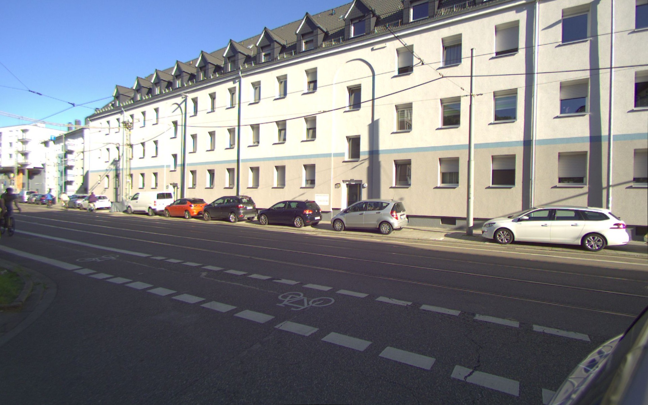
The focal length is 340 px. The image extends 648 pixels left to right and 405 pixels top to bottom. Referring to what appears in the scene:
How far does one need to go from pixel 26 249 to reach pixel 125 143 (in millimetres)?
25697

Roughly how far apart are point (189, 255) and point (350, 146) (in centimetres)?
1443

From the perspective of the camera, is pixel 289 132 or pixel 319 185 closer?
pixel 319 185

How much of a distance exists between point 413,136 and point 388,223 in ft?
18.7

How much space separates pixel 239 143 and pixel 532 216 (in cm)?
2017

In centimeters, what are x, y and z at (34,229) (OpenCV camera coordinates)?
(-1257, 130, 1477)

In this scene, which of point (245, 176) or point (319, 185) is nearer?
point (319, 185)

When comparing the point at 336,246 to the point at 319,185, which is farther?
the point at 319,185

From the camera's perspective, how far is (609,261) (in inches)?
345

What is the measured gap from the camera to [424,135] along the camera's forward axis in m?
18.2

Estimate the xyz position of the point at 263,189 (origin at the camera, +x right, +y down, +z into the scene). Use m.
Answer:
(-4.17, -0.67, 24.63)

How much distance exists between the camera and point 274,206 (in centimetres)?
1963

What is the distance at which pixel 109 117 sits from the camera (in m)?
39.3

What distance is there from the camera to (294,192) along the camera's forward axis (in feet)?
75.6

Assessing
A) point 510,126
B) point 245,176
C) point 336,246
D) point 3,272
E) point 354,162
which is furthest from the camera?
point 245,176

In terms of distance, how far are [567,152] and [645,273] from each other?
31.4 feet

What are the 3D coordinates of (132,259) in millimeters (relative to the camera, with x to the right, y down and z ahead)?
(-4554, 1424, 8128)

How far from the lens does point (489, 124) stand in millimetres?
16487

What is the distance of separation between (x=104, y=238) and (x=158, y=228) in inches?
138

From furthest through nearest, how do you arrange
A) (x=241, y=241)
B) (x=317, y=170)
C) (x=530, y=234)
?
(x=317, y=170)
(x=530, y=234)
(x=241, y=241)

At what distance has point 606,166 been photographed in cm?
1412

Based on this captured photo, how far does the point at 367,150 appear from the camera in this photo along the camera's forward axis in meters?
20.1

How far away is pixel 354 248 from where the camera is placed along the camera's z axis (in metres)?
10.2
